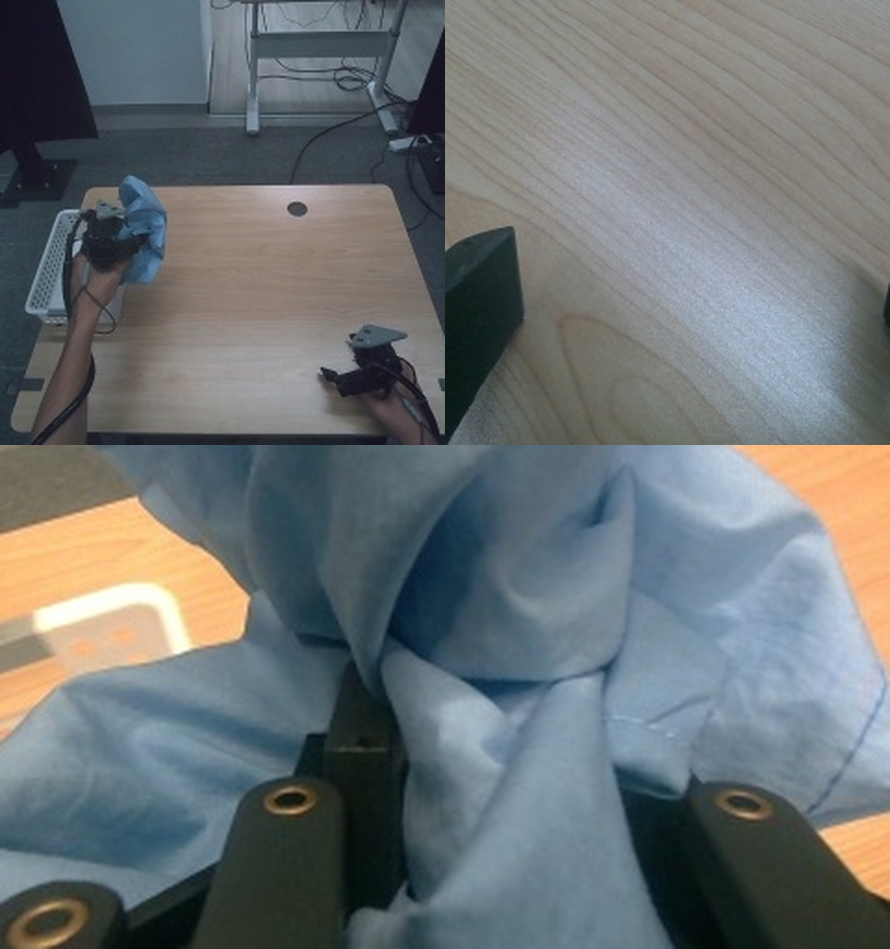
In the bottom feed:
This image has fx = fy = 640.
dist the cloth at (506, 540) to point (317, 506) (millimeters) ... 27
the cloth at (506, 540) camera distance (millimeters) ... 83
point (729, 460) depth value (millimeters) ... 109
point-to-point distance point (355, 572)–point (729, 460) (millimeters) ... 69
